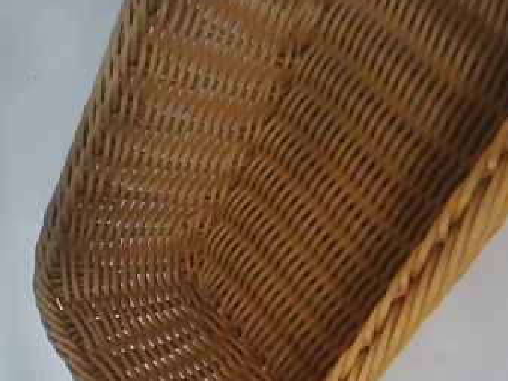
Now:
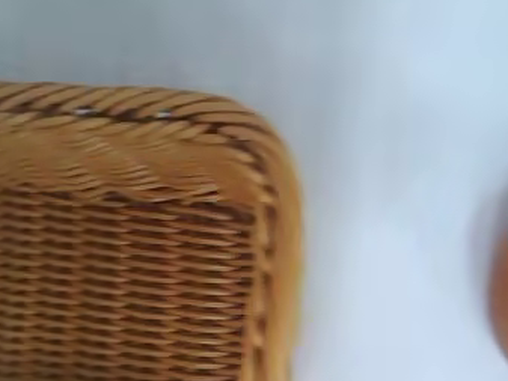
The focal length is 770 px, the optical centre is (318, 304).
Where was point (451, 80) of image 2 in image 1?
out of view
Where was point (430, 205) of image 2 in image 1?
out of view
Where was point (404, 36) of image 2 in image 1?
out of view
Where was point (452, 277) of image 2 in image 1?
out of view
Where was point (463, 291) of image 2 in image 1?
out of view
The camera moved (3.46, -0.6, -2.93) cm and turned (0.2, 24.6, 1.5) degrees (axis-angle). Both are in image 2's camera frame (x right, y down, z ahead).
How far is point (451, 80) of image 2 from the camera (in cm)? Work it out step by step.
Same point in image 1: out of view, so can't triangulate
Depth ≈ 29.7 cm
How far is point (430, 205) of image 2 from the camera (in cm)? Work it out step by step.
Same point in image 1: out of view, so can't triangulate
Depth ≈ 30.2 cm
